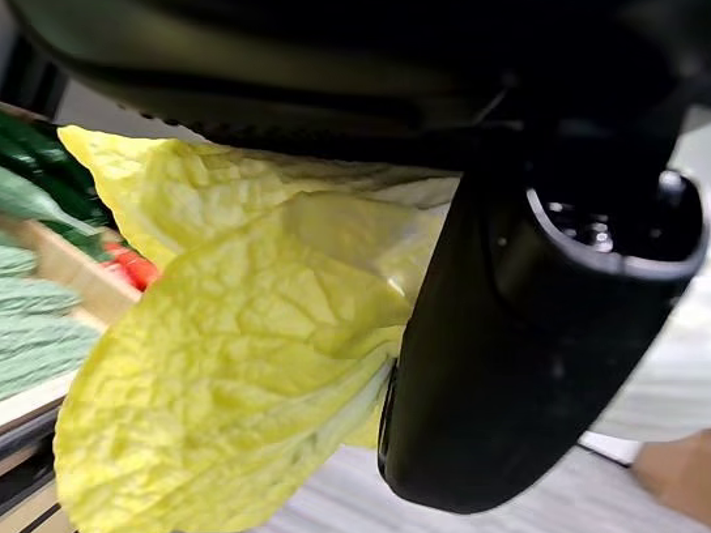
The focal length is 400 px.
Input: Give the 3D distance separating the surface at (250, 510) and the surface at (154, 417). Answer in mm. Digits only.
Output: 37
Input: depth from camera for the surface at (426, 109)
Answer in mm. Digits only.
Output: 55
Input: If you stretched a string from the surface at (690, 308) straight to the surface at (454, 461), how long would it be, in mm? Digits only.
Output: 69
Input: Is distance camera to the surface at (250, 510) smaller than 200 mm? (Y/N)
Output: Y.
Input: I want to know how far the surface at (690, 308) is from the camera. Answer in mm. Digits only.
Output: 89
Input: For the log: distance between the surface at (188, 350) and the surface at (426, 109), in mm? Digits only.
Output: 72
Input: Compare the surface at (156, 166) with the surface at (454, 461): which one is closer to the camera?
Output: surface at (454, 461)
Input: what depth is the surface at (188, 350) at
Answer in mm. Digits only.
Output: 92
